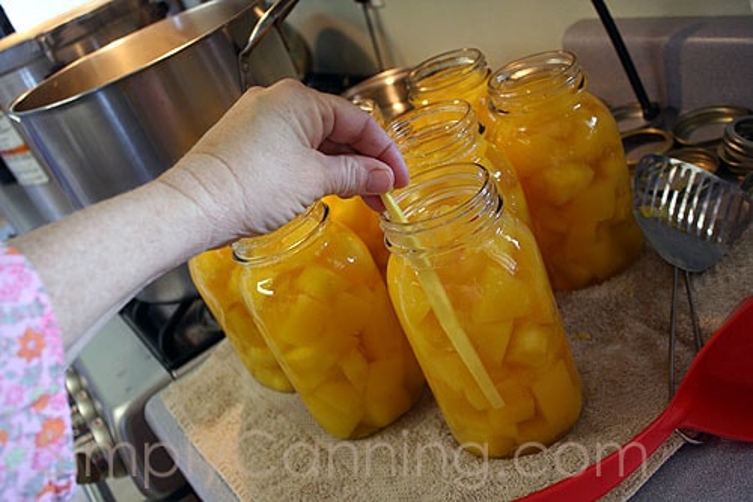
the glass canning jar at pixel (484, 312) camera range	63.6 cm
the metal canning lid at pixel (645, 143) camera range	86.5 cm
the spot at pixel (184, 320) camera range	95.5 cm
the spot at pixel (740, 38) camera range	78.4 cm
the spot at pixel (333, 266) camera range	70.0 cm
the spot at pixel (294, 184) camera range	58.3 cm
